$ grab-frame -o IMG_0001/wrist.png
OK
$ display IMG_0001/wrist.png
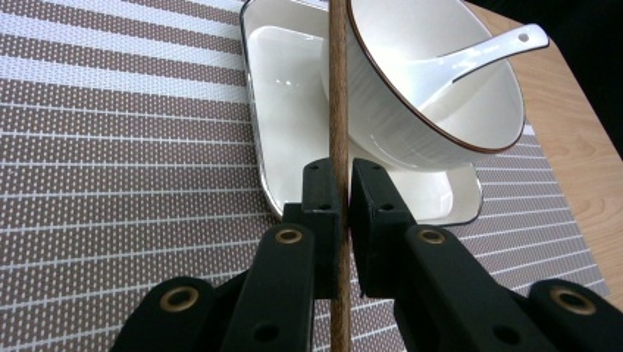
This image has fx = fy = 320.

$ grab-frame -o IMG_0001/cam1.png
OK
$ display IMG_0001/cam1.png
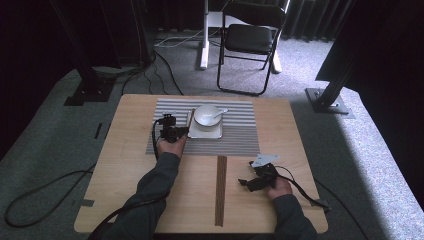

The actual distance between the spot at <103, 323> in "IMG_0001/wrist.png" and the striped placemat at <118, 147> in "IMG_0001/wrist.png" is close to 2.7 inches.
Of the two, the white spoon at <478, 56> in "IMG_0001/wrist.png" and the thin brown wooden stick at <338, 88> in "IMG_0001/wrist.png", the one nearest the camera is the thin brown wooden stick.
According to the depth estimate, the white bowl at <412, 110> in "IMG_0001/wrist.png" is 5.0 inches from the camera.
